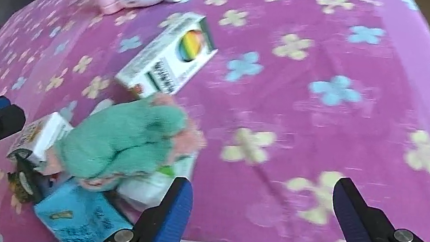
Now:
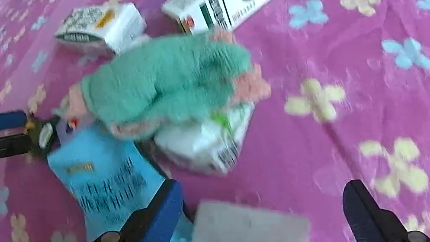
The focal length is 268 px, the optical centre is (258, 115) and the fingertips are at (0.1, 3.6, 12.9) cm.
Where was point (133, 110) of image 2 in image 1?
[96, 167]
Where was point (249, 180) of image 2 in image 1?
[194, 218]
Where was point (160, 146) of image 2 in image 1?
[121, 195]
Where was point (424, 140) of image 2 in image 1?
[350, 169]
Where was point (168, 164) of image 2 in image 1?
[129, 209]
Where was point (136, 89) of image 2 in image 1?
[97, 150]
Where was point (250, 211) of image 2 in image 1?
out of view
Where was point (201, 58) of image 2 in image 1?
[144, 122]
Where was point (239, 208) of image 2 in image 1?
[187, 241]
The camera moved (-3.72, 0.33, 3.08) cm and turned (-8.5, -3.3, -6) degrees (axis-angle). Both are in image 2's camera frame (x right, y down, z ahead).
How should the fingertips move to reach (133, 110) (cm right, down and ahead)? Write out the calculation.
In image 1: (96, 167)
Lens distortion: too large to triangulate
Depth by eye ≈ 15.0 cm
Right of the camera ≈ -7.6 cm
Down from the camera ≈ -0.3 cm
Offset = (right, down, depth) - fingertips = (-7.6, -0.3, 15.0) - (0.1, 3.6, 12.9) = (-7.7, -3.9, 2.1) cm
Between the fingers? no
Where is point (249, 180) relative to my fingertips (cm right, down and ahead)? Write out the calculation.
In image 1: (194, 218)
Lens distortion: too large to triangulate
Depth by eye ≈ 16.7 cm
Right of the camera = (x - centre x) · depth / focal length = (249 - 258) · 16.7 / 268 = -0.6 cm
Down from the camera = (y - centre y) · depth / focal length = (180 - 115) · 16.7 / 268 = 4.1 cm
Offset = (right, down, depth) - fingertips = (-0.6, 4.1, 16.7) - (0.1, 3.6, 12.9) = (-0.7, 0.5, 3.8) cm
Between the fingers? no
